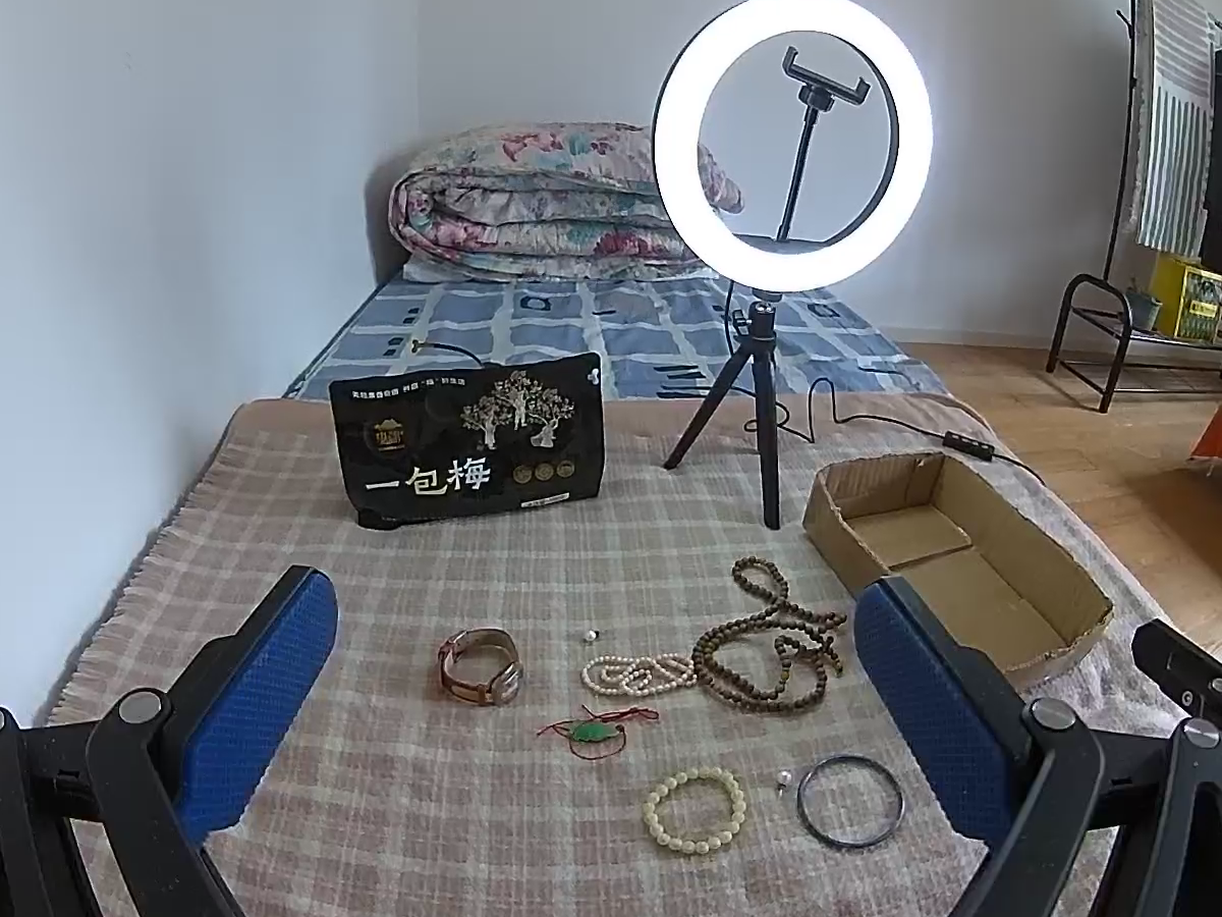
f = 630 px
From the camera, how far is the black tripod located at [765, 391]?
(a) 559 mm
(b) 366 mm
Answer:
(a)
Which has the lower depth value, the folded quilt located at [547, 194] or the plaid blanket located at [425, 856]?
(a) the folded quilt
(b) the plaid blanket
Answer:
(b)
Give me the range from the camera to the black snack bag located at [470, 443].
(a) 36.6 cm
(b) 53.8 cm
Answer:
(b)
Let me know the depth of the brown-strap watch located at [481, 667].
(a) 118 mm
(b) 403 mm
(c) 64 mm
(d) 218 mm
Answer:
(b)
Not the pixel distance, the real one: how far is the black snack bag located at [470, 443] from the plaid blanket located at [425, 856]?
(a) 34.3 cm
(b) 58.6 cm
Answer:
(a)
